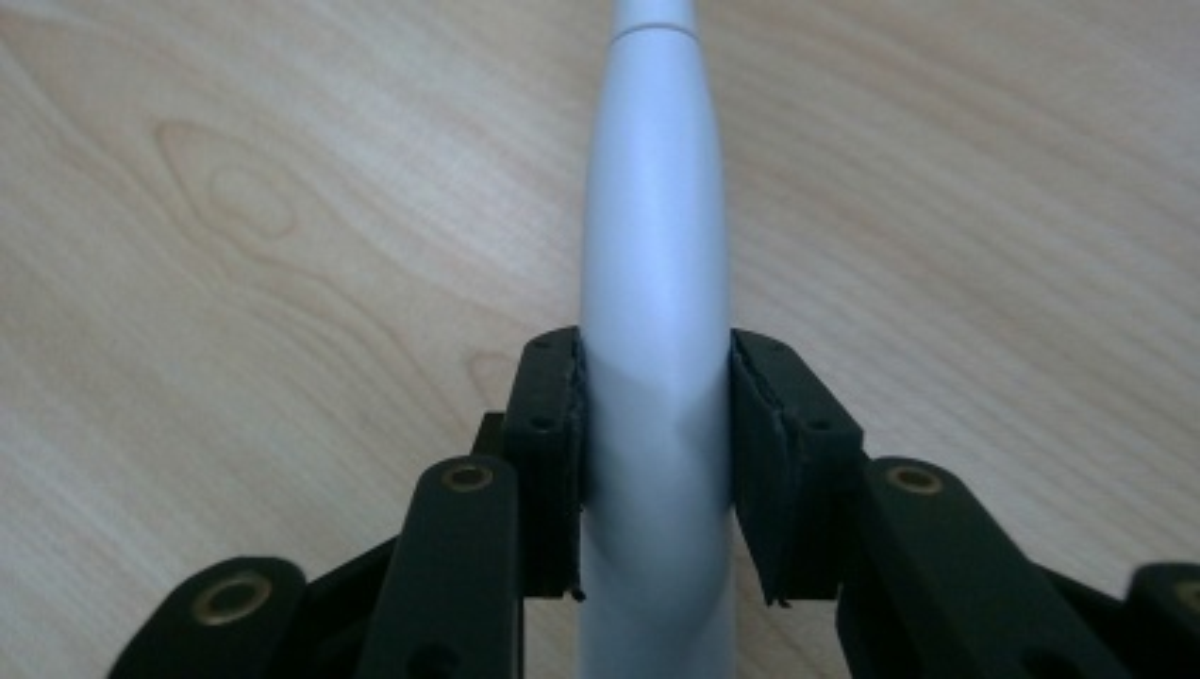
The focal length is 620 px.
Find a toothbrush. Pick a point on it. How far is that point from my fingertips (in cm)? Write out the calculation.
Where the fingertips would meet: pixel (647, 374), depth ≈ 11.2 cm
Toothbrush: pixel (655, 615), depth ≈ 8.8 cm
Forward = object depth - fingertip depth = 8.8 - 11.2 = -2.4 cm
Right of the fingertips ≈ -0.1 cm
Down from the fingertips ≈ 3.3 cm
Total distance = √(forward² + right² + down²) = √((-2.4)² + (-0.1)² + 3.3²) = 4.1 cm
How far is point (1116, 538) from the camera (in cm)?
12.3
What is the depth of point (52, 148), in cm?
15.0
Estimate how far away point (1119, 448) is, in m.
0.126
